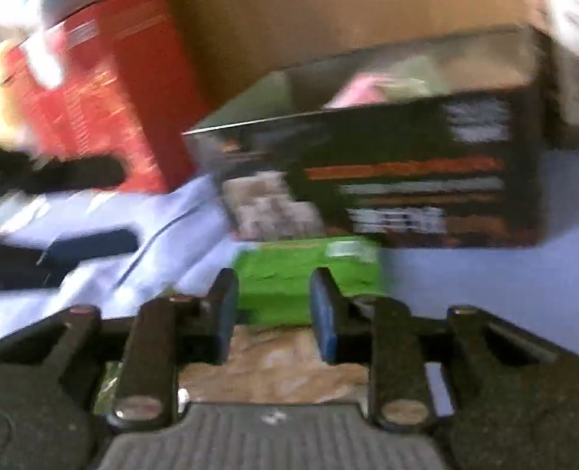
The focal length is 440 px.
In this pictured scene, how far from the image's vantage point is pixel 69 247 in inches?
9.55

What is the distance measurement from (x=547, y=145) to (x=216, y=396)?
25.1cm

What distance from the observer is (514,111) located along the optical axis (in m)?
0.171

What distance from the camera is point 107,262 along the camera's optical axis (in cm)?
32.2

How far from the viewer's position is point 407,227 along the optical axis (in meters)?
0.232

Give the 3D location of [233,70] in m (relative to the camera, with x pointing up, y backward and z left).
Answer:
(0.177, -0.459, 0.060)

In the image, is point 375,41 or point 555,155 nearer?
point 555,155

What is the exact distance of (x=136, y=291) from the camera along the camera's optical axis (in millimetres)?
282

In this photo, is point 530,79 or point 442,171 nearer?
point 530,79

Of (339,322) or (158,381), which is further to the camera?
(339,322)

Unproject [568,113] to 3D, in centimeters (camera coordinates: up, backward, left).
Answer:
(7.2, -24.2, -18.1)

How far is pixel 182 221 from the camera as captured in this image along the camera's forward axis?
338 mm

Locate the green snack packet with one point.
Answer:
[307,272]

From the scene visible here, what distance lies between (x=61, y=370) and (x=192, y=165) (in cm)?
40.6

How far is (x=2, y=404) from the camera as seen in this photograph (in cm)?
5.3

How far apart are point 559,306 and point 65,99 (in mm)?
467

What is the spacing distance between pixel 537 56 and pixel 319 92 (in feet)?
0.558

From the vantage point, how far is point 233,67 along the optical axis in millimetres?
456
